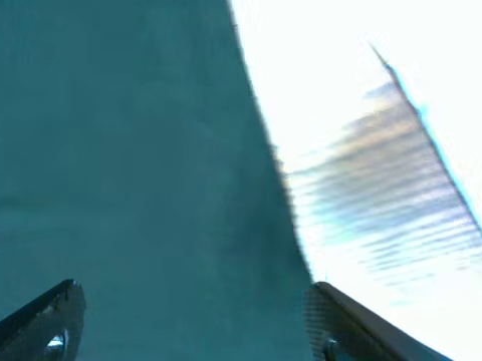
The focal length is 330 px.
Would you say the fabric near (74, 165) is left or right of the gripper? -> left
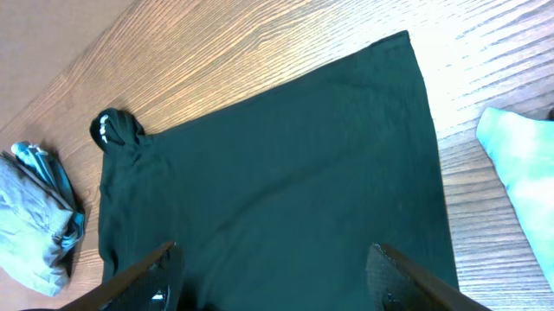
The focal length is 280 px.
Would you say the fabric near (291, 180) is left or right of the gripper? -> right
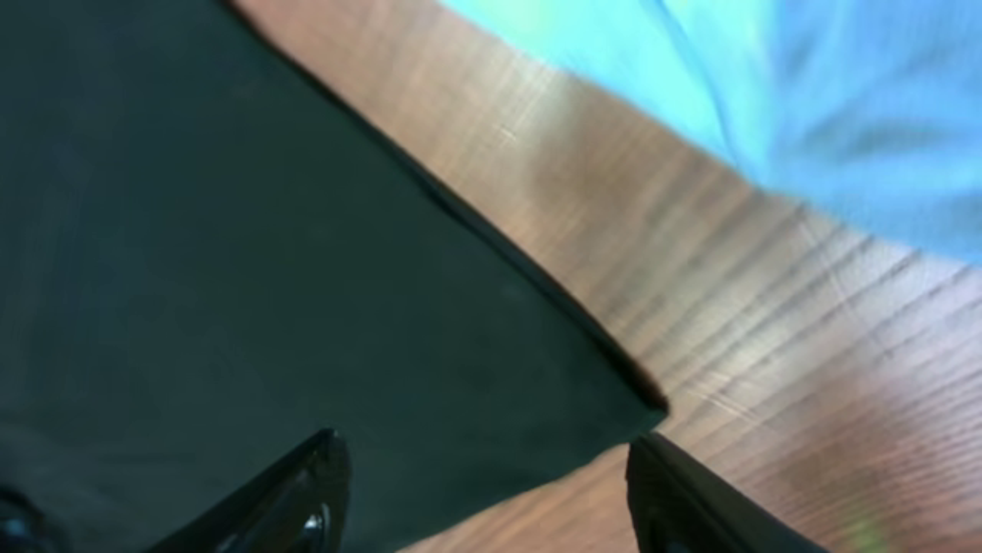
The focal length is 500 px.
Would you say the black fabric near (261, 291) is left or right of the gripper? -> left
